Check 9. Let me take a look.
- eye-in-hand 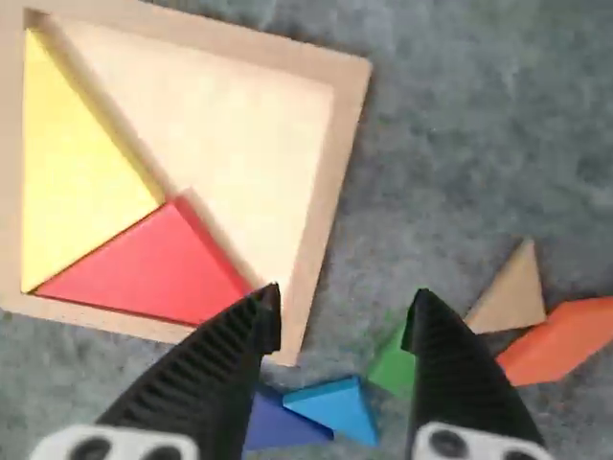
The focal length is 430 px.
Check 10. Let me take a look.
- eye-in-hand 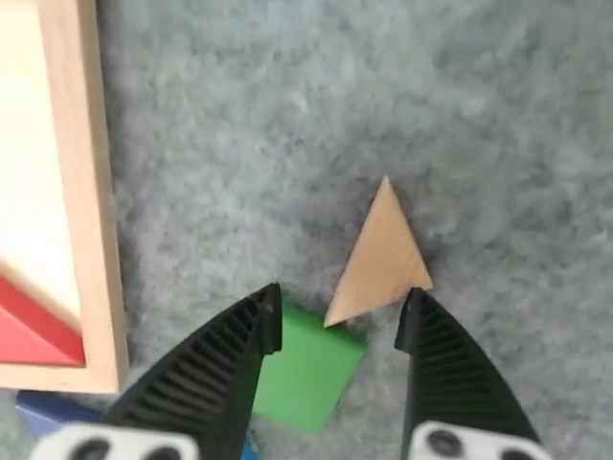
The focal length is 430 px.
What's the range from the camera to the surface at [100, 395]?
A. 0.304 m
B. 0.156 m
B.
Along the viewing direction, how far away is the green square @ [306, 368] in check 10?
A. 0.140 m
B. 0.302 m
A.
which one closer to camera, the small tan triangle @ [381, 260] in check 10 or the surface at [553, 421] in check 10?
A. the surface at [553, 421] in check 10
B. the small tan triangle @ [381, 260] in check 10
B.
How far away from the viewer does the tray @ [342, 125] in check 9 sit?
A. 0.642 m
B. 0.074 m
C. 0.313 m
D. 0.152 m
D.
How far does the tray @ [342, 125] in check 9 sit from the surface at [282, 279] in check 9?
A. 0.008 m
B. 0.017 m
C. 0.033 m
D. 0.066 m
D.
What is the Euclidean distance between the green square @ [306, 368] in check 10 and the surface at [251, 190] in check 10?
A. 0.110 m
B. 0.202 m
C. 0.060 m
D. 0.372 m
C.
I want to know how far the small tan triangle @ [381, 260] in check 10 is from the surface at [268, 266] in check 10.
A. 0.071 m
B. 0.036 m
B.
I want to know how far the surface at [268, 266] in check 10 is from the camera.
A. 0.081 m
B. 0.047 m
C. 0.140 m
C.
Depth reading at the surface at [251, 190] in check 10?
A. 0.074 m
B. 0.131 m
B.
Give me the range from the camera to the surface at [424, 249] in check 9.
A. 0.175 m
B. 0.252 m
A.
